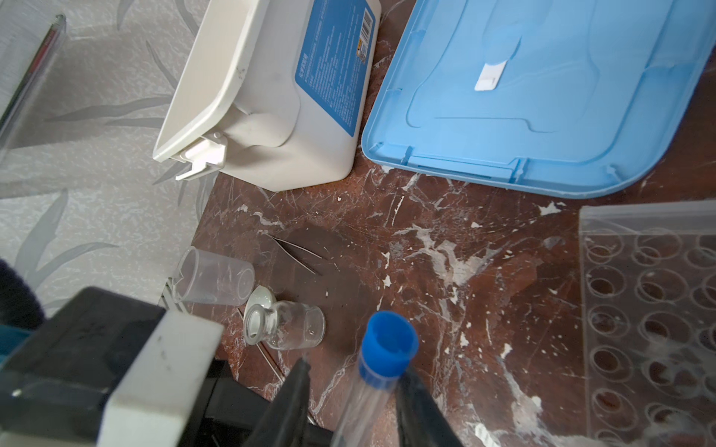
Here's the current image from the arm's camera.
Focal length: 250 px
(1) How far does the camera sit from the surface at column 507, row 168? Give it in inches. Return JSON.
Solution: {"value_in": 8.0}
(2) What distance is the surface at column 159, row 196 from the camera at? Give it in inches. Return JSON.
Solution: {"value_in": 25.5}
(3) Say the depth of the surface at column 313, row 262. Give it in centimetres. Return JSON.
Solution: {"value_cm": 33.2}
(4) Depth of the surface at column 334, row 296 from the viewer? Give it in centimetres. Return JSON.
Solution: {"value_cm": 29.3}
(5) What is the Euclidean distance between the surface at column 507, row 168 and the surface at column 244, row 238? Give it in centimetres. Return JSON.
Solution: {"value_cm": 42.8}
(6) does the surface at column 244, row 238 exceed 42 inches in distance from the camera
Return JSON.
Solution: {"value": false}
